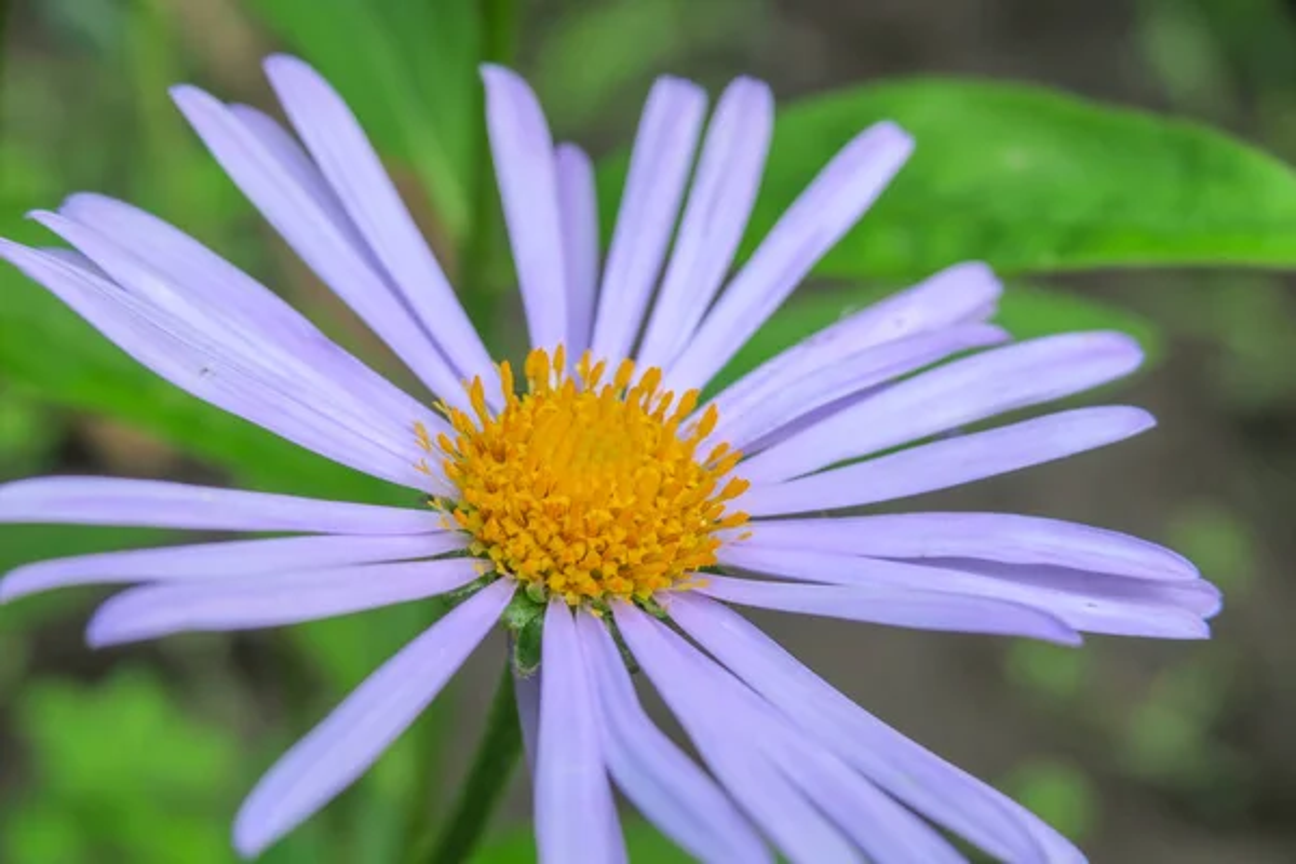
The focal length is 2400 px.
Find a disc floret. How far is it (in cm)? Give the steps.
Position in the image: (588, 480)
Edges: (420, 441), (744, 515)
Size in the image = sqrt((744 - 420)**2 + (515 - 441)**2) = 332 px
Actual size ~ 1.4 cm
Distance from the camera = focal length * actual size / size in the image = 2400 * 1.4 / 332 = 10.1 cm
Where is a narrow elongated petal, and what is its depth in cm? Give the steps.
Position in the image: (1029, 592)
Edges: (722, 558), (1197, 614)
Size in the image = sqrt((1197 - 722)**2 + (614 - 558)**2) = 478 px
Actual size ~ 1.8 cm
Distance from the camera = focal length * actual size / size in the image = 2400 * 1.8 / 478 = 9.0 cm
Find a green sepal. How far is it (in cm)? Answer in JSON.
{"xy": [525, 631], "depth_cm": 9.2}
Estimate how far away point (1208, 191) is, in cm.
11.1
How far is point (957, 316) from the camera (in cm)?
10.3
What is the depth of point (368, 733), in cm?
7.9
